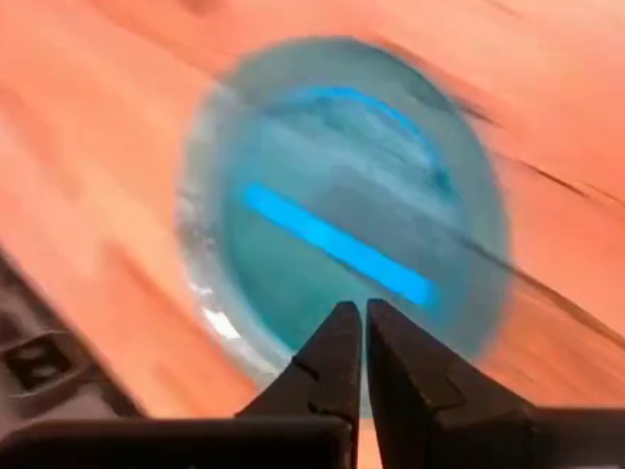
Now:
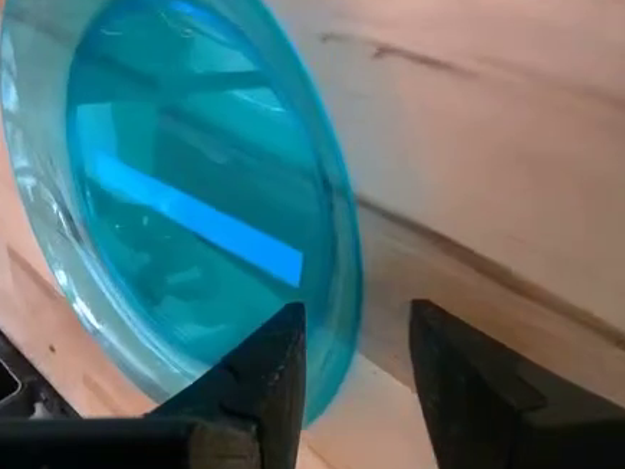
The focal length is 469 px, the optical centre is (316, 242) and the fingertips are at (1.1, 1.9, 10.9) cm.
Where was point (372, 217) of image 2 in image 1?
[513, 278]
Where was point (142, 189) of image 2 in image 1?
[291, 218]
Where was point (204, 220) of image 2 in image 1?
[347, 250]
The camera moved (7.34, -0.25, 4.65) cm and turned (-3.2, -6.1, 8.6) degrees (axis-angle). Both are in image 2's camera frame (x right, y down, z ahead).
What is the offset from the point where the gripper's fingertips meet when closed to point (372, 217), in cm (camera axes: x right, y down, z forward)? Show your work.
Match in image 1: (513, 278)
Lens distortion: small
Without the rotation = (513, 278) rotated by (3.2, 6.1, -8.6) degrees = (576, 218)
Parallax in x = 576 - 372 = 204 px
Pixels from centre = 576 - 316 = 260 px
Depth = (focal length * move right - pixels from centre * move ahead) / parallax = (469 * 7.34 - 260 * 4.65) / 204 = (3442.46 - 1209) / 204 = 2233.46 / 204 = 10.9 cm
Right of the camera = (x - centre x) * depth / focal length = (372 - 316) * 10.9 / 469 = 1.3 cm
Down from the camera = (y - centre y) * depth / focal length = (217 - 242) * 10.9 / 469 = -0.6 cm
Offset = (right, down, depth) - fingertips = (1.3, -0.6, 10.9) - (1.1, 1.9, 10.9) = (0.2, -2.5, 0.0) cm
Would the fingertips close on that exact spot? no
